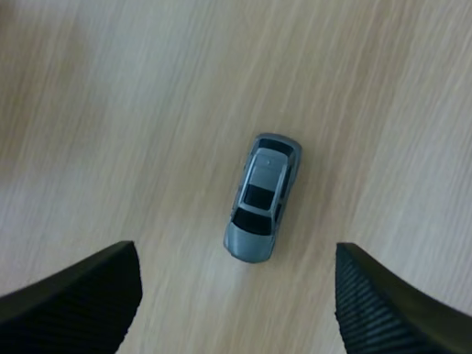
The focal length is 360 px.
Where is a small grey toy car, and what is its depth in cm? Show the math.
Location: (271, 165)
Edges: (241, 260), (281, 136)
Span in the image = √((281 - 241)² + (260 - 136)²) = 130 px
True span ≈ 6.7 cm
Distance = focal length × true span / span in the image = 360 × 6.7 / 130 = 18.6 cm
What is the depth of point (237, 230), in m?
0.182
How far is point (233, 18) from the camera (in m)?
0.196
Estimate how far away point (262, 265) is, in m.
0.199
